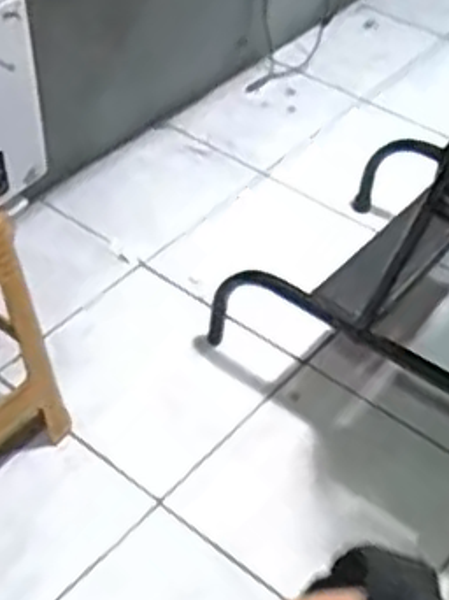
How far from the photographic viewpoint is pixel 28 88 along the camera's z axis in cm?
130.4

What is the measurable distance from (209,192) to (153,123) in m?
0.429

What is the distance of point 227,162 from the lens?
7.247ft

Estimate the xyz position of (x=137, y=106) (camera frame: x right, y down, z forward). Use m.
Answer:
(-0.214, -0.478, 2.416)

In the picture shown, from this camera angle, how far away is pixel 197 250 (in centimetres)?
200.9

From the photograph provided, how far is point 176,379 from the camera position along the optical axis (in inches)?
69.52

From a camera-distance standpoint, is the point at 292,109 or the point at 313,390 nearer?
the point at 313,390

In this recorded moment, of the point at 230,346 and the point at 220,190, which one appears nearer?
the point at 230,346

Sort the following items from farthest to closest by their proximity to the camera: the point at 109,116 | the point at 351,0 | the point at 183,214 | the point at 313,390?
the point at 351,0
the point at 109,116
the point at 183,214
the point at 313,390

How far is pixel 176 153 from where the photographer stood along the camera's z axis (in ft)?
7.388

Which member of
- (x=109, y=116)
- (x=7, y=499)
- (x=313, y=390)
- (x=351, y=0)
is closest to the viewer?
(x=7, y=499)

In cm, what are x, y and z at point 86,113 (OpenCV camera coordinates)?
(-32.9, -44.6, 233.3)

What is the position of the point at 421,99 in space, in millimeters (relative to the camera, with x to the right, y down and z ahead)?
(470, -481, 2379)

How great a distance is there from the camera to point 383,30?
274.3cm

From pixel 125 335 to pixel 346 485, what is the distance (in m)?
0.478

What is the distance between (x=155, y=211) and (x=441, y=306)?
2.032 feet

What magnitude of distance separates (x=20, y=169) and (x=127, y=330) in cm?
54.4

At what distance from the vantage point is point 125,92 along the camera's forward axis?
235.4cm

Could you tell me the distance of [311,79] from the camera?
2511 mm

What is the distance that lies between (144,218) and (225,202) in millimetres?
178

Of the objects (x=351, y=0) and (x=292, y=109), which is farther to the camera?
(x=351, y=0)

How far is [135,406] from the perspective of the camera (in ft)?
5.665

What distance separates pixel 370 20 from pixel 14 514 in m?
1.804
